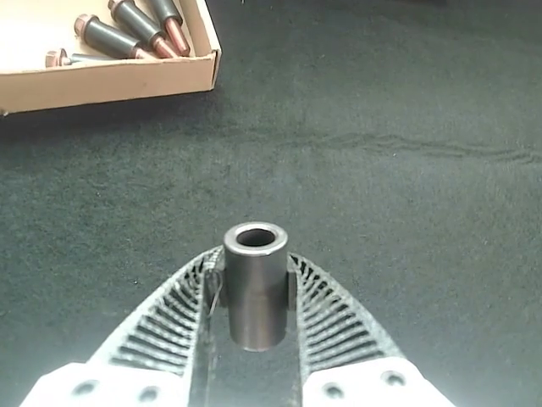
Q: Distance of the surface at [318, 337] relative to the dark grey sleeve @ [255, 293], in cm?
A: 3.0 centimetres
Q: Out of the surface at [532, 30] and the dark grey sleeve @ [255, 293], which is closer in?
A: the dark grey sleeve @ [255, 293]
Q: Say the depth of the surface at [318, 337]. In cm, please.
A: 9.1 centimetres
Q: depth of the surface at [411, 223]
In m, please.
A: 0.297 metres
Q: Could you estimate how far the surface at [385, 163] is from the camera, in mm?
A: 315 millimetres
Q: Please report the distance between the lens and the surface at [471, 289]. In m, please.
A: 0.284 metres
